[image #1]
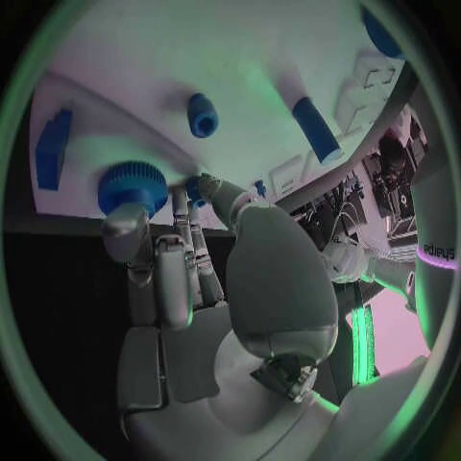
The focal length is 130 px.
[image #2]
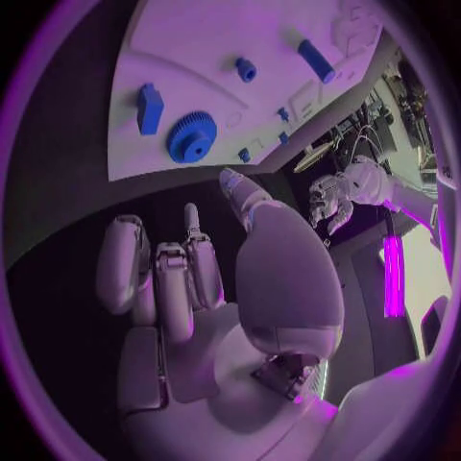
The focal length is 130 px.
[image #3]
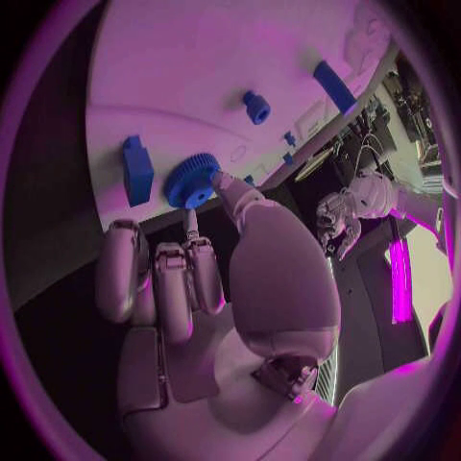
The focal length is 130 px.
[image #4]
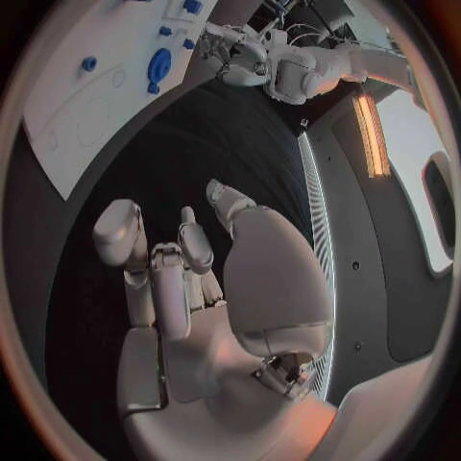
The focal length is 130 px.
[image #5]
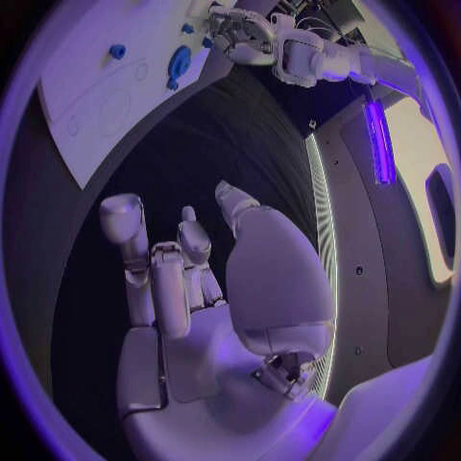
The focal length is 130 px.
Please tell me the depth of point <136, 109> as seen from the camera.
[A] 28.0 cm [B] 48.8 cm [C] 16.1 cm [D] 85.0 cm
C
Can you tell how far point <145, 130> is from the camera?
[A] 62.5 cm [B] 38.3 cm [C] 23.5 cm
C
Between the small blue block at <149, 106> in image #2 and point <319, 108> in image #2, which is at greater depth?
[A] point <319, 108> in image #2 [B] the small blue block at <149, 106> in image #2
A
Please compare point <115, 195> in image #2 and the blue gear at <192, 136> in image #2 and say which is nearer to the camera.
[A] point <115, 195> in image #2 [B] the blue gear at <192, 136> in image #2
B
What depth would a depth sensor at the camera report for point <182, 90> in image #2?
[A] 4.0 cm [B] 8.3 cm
B
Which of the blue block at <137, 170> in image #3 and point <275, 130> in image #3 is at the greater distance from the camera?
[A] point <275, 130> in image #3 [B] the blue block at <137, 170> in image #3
A
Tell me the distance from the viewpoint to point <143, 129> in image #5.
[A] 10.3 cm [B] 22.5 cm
B
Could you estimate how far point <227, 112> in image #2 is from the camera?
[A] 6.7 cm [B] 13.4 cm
B
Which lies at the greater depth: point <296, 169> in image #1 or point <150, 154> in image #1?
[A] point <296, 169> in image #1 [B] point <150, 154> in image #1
A
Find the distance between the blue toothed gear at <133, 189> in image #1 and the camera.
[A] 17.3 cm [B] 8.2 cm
B
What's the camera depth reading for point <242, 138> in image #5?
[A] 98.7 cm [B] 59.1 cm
A
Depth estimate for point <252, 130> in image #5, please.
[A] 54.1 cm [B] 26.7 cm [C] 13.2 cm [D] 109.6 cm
D
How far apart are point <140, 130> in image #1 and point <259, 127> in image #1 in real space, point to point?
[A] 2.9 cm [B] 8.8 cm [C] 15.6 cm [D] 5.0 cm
B
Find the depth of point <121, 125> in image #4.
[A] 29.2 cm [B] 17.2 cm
B
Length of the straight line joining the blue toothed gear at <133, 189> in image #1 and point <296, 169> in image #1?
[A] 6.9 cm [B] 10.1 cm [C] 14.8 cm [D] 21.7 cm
D
